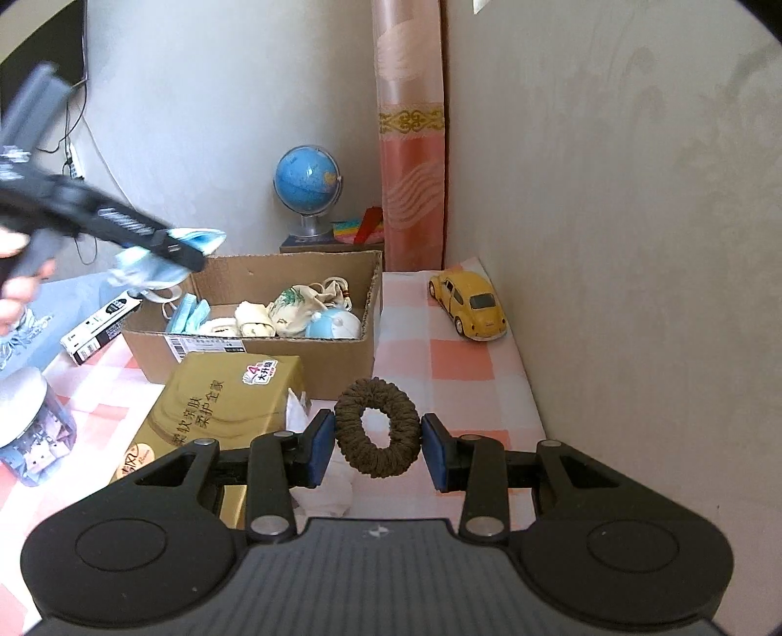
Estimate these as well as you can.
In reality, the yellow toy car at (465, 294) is 5.0 cm wide.
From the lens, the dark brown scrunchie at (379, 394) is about 13.5 cm away.
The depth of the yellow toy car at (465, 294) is 34.3 cm.
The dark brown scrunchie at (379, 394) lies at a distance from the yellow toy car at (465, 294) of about 23.2 cm.
